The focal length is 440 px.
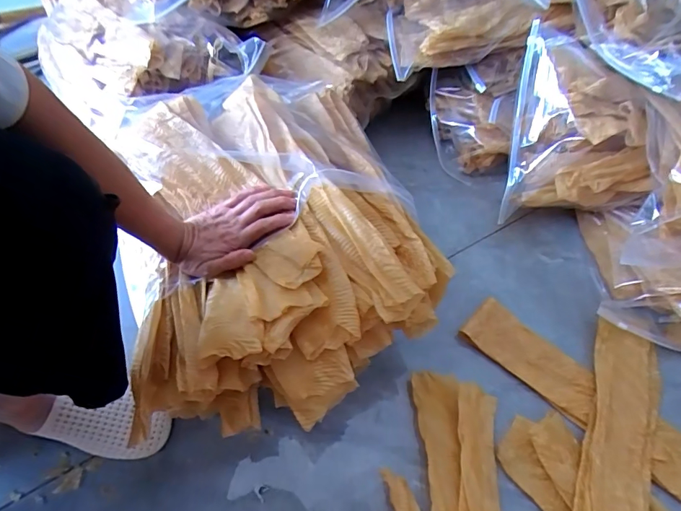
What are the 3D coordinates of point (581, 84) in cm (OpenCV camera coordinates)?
(37.4, -26.6, 67.5)

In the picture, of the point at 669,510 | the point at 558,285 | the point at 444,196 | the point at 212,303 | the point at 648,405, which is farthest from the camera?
the point at 444,196

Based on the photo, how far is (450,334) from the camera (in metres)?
0.668

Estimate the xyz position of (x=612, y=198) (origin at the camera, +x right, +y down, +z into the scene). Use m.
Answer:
(0.449, -0.094, 0.719)

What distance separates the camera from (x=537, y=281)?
28.35 inches

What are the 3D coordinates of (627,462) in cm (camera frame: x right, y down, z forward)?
(36.3, 26.1, 54.9)

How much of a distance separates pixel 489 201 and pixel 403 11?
363mm

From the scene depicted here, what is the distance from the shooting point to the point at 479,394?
594mm

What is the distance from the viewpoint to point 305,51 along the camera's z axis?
0.766m

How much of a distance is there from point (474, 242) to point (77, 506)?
68.1cm

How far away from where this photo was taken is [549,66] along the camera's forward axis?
70.2 cm

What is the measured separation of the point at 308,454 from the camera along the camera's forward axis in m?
0.573

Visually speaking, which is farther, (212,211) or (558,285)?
(558,285)

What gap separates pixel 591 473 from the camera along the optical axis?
0.537 m

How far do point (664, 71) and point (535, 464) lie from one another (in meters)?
0.583

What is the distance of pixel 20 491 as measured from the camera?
0.536 meters

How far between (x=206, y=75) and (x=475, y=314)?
1.862ft

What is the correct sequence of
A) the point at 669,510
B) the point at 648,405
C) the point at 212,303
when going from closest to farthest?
the point at 212,303
the point at 669,510
the point at 648,405

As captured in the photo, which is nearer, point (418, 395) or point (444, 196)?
point (418, 395)

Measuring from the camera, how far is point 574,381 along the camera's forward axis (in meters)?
0.619

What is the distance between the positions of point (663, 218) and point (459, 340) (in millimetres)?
345

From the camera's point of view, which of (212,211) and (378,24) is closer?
(212,211)

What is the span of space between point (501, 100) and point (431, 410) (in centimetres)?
56.0
